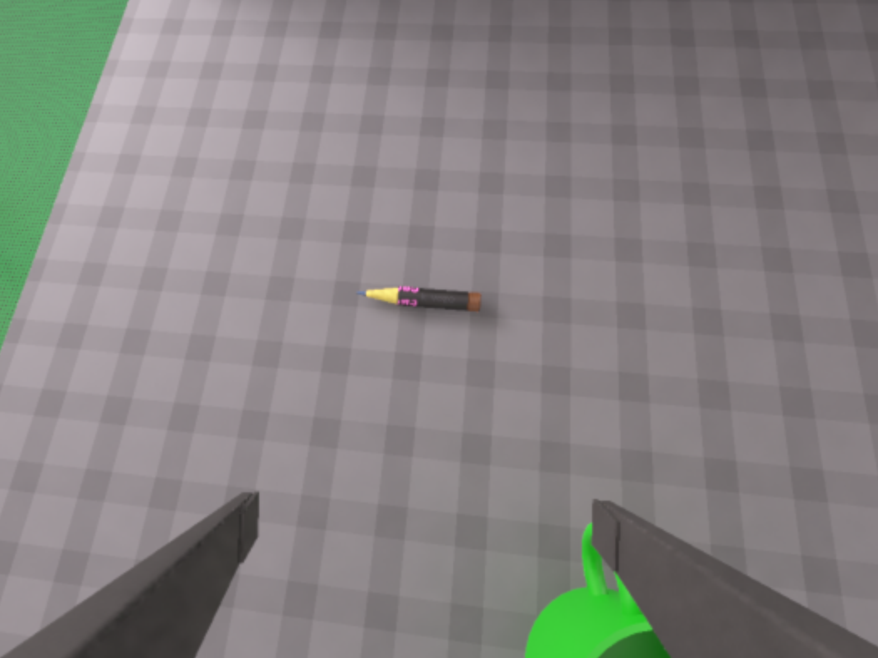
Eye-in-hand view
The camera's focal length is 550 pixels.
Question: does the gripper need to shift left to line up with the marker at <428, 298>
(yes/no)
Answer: No

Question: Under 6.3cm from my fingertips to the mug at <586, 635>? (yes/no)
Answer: No

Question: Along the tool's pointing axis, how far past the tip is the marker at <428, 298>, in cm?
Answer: 21.6cm

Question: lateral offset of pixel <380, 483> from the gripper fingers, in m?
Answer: 0.017m left

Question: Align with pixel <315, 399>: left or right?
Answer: Left

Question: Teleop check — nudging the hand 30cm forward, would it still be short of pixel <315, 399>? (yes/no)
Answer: No

